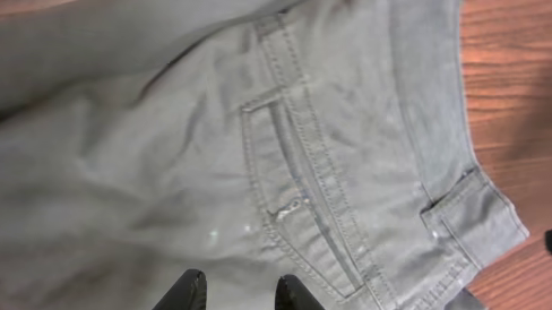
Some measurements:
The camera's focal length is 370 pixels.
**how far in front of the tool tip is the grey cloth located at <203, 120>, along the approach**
11.1 cm

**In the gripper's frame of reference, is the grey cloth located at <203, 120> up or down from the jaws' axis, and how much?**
Up by 0.6 cm

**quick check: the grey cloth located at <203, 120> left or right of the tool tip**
Left

